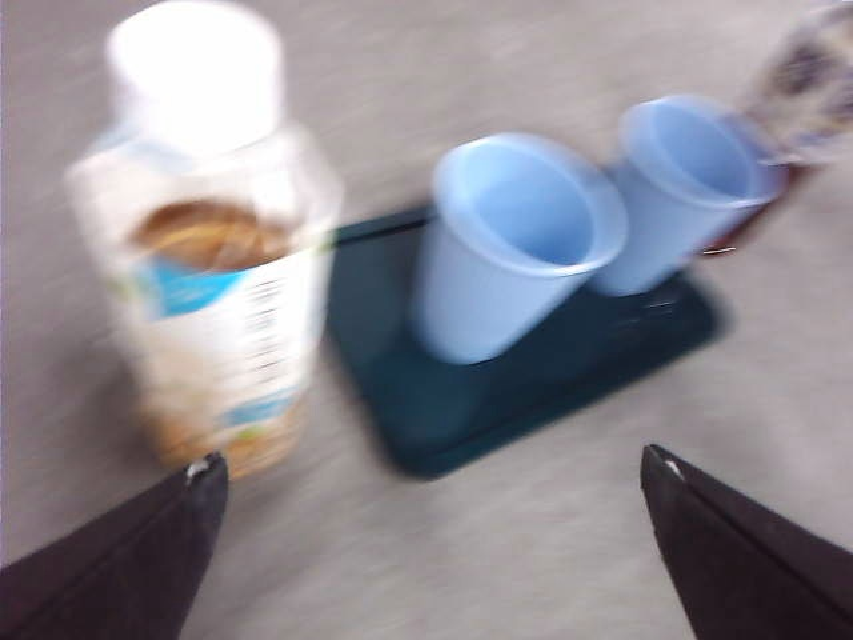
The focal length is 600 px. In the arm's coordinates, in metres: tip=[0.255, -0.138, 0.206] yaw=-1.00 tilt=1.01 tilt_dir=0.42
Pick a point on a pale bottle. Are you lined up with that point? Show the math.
Pale bottle: pixel (213, 267)
Where the gripper would land if it went straight down: (349, 633)
Gap right in the image ≈ -0.056 m
Gap up in the image ≈ 0.052 m
Image right, in the arm's axes = (cos(yaw), sin(yaw)) = (cos(-1.00), sin(-1.00)) = (0.540, -0.841)
Image up, in the arm's axes = (-sin(yaw), cos(yaw)) = (0.841, 0.540)
Move = gap right × image right + gap up × image up = -0.056 × (0.540, -0.841) + 0.052 × (0.841, 0.540) = (0.013, 0.075) m
New position = tip + move = (0.255, -0.138) + (0.013, 0.075) = (0.268, -0.063) m
Length of the move = √(0.013² + 0.075²) = 0.076 m
Lined up (within 0.02 m)? 0.076 ≥ 0.02, so no
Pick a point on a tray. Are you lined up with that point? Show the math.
Tray: pixel (507, 388)
Where the gripper would land if it went straight down: (349, 633)
Gap right in the image ≈ 0.082 m
Gap up in the image ≈ 0.129 m
Image right, in the arm's axes = (cos(yaw), sin(yaw)) = (cos(-1.00), sin(-1.00)) = (0.540, -0.841)
Image up, in the arm's axes = (-sin(yaw), cos(yaw)) = (0.841, 0.540)
Move = gap right × image right + gap up × image up = 0.082 × (0.540, -0.841) + 0.129 × (0.841, 0.540) = (0.153, 0.001) m
New position = tip + move = (0.255, -0.138) + (0.153, 0.001) = (0.408, -0.137) m
Length of the move = √(0.153² + 0.001²) = 0.153 m
Lined up (within 0.02 m)? 0.153 ≥ 0.02, so no
